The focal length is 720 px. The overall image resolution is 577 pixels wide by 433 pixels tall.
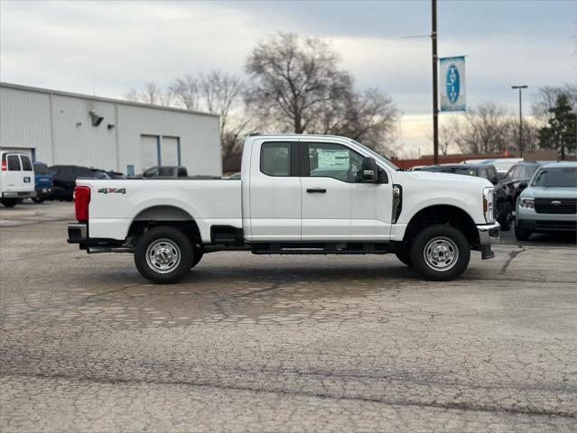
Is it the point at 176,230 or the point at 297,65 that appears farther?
the point at 297,65

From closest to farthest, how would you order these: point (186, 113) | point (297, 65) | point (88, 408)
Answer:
point (88, 408) < point (186, 113) < point (297, 65)

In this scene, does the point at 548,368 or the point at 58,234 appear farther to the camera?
the point at 58,234

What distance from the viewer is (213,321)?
7707mm

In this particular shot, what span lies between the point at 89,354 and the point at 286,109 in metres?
66.4

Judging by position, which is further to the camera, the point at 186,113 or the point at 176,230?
the point at 186,113

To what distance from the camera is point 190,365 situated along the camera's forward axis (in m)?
5.96

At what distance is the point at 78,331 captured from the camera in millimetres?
7312

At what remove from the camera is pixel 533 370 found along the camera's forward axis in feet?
18.8

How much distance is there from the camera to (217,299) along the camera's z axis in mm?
9078

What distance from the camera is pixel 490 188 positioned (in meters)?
10.2

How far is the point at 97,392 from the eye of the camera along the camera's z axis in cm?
527

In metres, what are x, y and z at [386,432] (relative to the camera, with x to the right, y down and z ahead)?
(0.61, 1.34, 4.43)

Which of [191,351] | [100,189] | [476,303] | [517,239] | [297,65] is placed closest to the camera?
[191,351]

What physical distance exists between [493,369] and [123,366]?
3036mm

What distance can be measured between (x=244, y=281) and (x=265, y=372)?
475 centimetres

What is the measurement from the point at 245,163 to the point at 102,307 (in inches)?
114

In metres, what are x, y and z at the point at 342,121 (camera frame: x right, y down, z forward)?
(5.47, -9.62, 72.25)

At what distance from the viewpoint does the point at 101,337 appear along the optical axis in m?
7.04

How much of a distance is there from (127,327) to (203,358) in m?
1.63

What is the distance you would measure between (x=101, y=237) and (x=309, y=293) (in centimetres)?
308

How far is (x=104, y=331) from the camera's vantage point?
731 cm

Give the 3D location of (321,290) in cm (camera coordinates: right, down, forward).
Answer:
(44, 100, 962)
